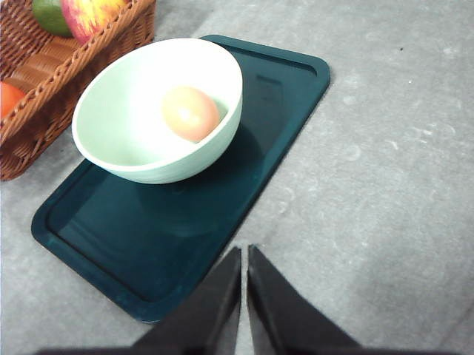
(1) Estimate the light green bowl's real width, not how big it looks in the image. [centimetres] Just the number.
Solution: 12
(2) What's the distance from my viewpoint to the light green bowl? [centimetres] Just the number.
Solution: 28
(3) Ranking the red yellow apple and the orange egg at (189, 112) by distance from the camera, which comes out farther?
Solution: red yellow apple
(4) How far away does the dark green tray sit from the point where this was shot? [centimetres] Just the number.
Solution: 25
